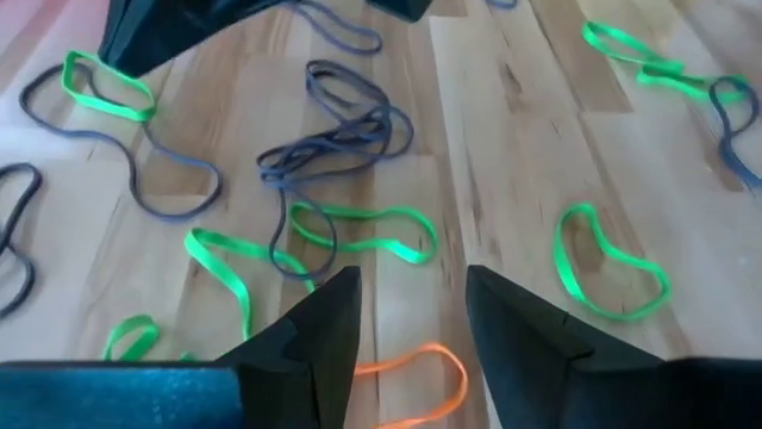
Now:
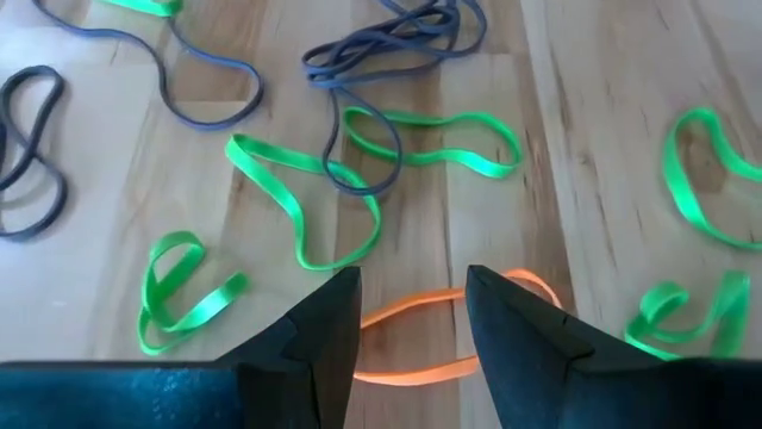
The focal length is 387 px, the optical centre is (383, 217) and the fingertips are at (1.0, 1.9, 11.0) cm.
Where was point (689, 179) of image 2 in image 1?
[575, 261]
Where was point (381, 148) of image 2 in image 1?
[321, 238]
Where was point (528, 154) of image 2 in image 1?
[445, 242]
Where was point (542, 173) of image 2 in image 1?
[456, 258]
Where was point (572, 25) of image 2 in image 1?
[484, 131]
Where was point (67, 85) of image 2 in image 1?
[44, 180]
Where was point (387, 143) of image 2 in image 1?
[326, 234]
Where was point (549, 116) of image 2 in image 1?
[463, 209]
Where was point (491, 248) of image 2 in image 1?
[412, 324]
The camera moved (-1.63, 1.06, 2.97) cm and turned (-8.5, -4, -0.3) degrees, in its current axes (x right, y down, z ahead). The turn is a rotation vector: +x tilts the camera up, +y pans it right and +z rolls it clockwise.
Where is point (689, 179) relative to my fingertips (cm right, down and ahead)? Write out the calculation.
In image 1: (575, 261)
Lens distortion: small
Corrected for the turn = (575, 261) rotated by (8.5, 4, 0.3) degrees = (609, 205)
Disparity in x = 609 - 689 = -80 px
Pixels from centre = 609 - 383 = 226 px
Depth = (focal length * move right - pixels from centre * move ahead) / disparity = (387 * (-1.63) - 226 * 2.97) / (-80) = (-630.81 - 671.22) / (-80) = -1302.03 / (-80) = 16.3 cm
Right of the camera ~ 13.1 cm
Down from the camera ~ -1.6 cm
From the fingertips = (right, down, depth) - fingertips = (13.1, -1.6, 16.3) - (1.0, 1.9, 11.0) = (12.1, -3.5, 5.3) cm
Is that point where the fingertips would close? no
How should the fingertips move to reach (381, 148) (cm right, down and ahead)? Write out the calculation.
In image 1: (321, 238)
Lens distortion: small
Corrected for the turn = (321, 238) rotated by (8.5, 4, 0.3) degrees = (348, 180)
Disparity in x = 348 - 381 = -33 px
Pixels from centre = 348 - 383 = -35 px
Depth = (focal length * move right - pixels from centre * move ahead) / disparity = (387 * (-1.63) - (-35) * 2.97) / (-33) = (-630.81 - (-103.95)) / (-33) = -526.86 / (-33) = 16.0 cm
Right of the camera = (x - centre x) * depth / focal length = (381 - 383) * 16.0 / 387 = -0.1 cm
Down from the camera = (y - centre y) * depth / focal length = (148 - 217) * 16.0 / 387 = -2.9 cm
From the fingertips = (right, down, depth) - fingertips = (-0.1, -2.9, 16.0) - (1.0, 1.9, 11.0) = (-1.1, -4.8, 5.0) cm
Is that point where the fingertips would close? no
